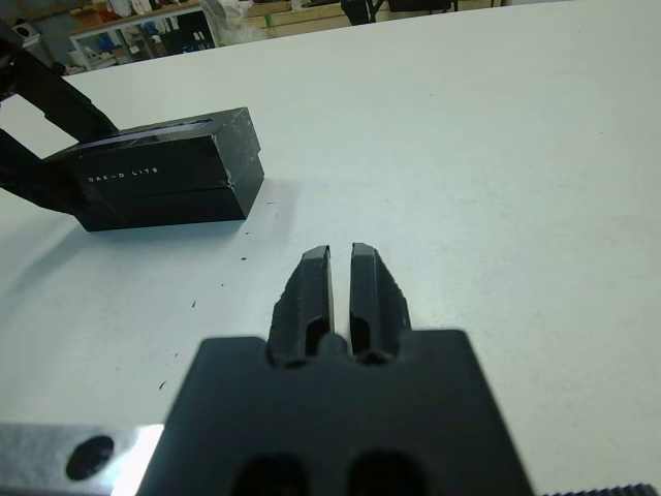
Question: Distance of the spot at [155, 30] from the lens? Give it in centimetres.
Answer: 297.8 centimetres

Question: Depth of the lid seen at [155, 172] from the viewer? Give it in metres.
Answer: 0.191 metres

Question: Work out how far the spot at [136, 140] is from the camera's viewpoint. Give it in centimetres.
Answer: 19.3 centimetres

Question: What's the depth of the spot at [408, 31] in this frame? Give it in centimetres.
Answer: 49.2 centimetres

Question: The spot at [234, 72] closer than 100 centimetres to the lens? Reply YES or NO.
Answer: YES

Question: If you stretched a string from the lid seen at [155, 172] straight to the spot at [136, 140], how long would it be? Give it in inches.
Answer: 1.0 inches

